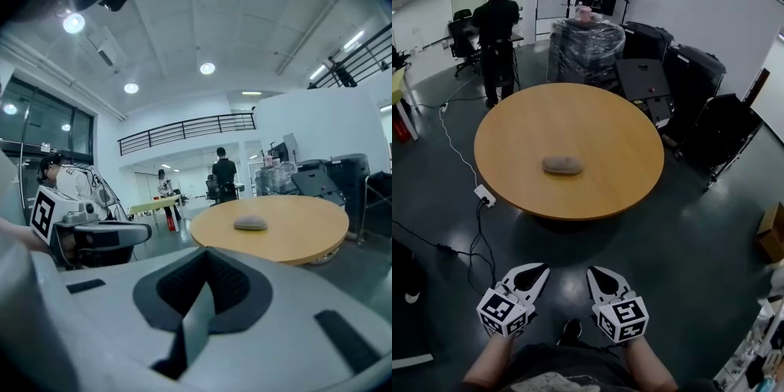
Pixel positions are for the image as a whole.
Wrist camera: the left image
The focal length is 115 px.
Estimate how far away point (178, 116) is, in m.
4.34
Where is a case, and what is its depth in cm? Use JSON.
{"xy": [250, 224], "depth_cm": 50.7}
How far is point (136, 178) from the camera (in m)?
5.53
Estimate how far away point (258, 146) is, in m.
4.72
